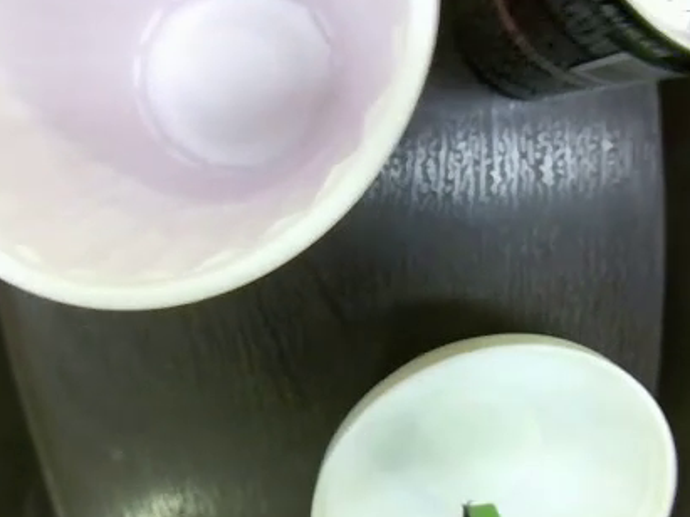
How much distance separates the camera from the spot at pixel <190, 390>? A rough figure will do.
8 inches
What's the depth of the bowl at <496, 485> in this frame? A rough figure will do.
7 inches
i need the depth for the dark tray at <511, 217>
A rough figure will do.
8 inches
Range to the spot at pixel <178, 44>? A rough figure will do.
7 inches
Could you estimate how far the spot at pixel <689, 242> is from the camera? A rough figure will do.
8 inches
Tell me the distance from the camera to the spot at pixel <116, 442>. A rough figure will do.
8 inches
